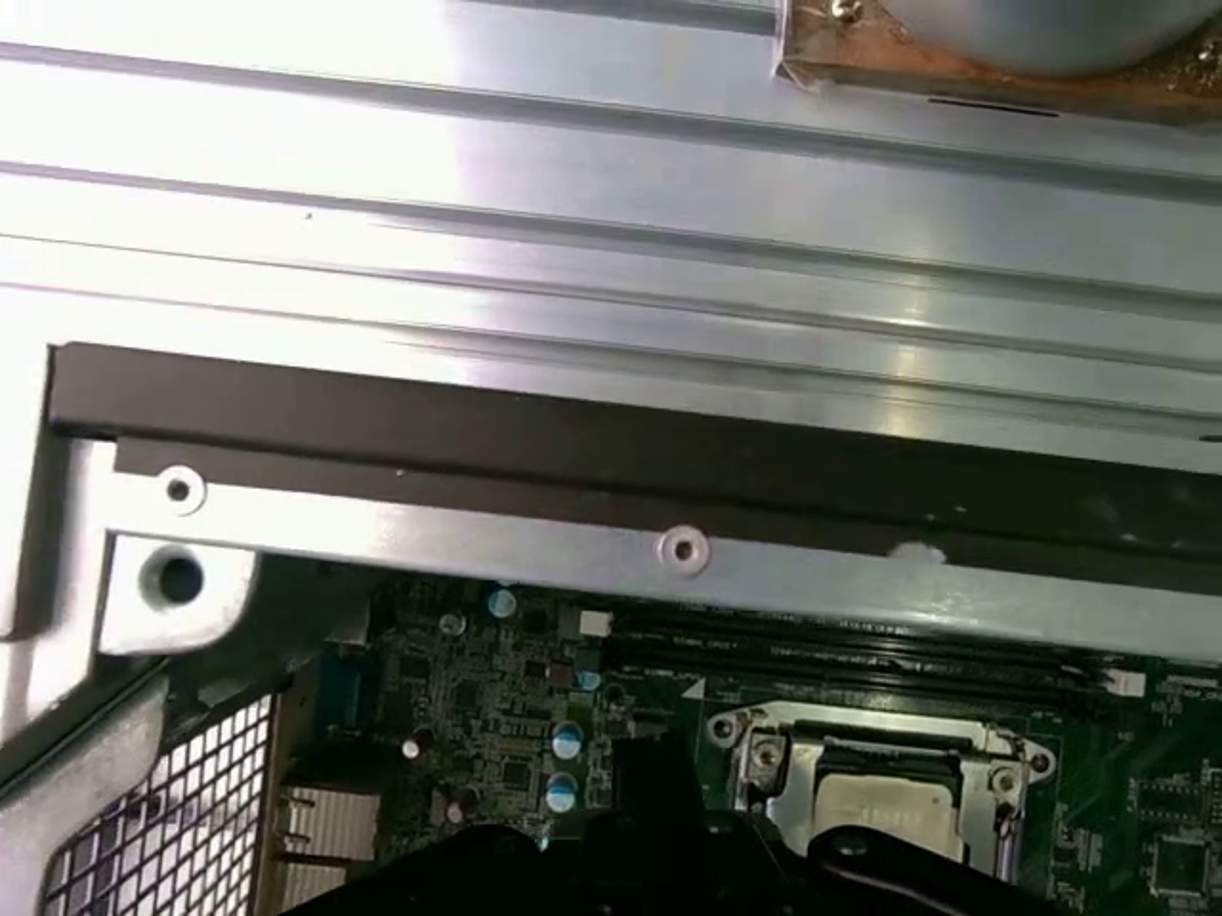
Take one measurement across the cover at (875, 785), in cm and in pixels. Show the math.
Physical size ≈ 8.5 cm
Endpoints: (730, 766), (1024, 805)
Apparent size = √((1024 − 730)² + (805 − 766)²) = 297 px
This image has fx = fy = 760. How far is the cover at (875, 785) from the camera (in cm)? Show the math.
Distance from the camera = focal length × physical size / apparent size = 760 × 8.5 / 297 = 21.8 cm
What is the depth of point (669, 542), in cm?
7.4
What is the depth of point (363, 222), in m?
0.254
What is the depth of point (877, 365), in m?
0.256
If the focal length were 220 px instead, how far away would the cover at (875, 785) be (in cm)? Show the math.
Distance from the camera = focal length × physical size / apparent size = 220 × 8.5 / 297 = 6.3 cm
